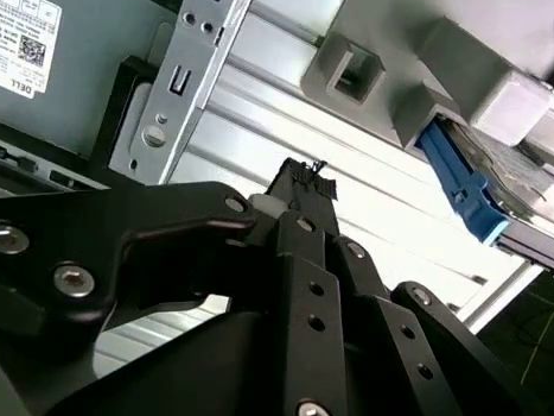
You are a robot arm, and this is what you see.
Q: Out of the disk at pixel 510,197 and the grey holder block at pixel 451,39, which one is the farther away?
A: The grey holder block, I'd say.
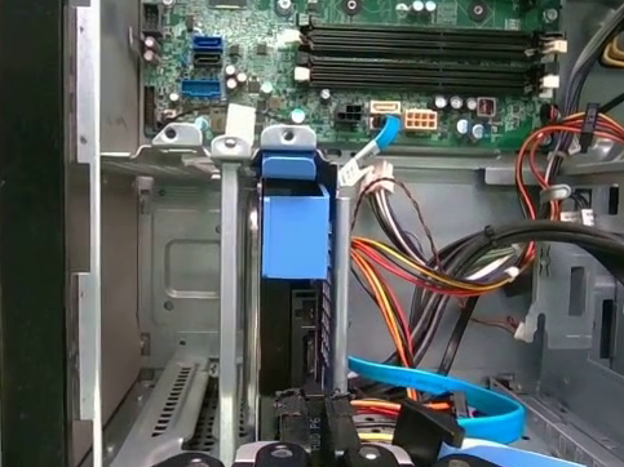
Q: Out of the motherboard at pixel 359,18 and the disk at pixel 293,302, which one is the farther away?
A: The motherboard, I'd say.
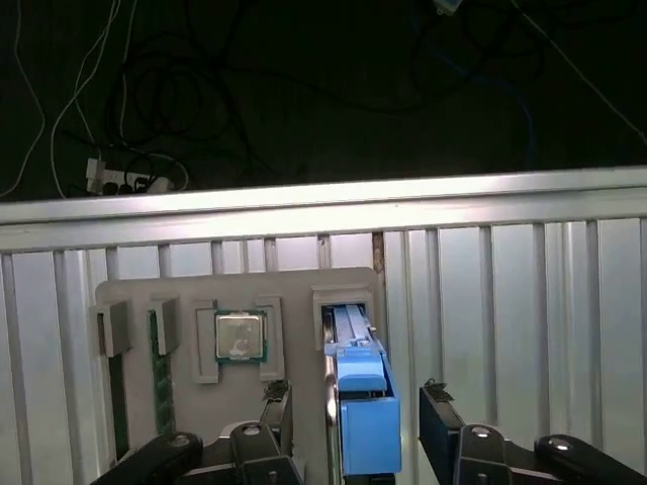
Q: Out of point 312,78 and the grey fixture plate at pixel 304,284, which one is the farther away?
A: Point 312,78, I'd say.
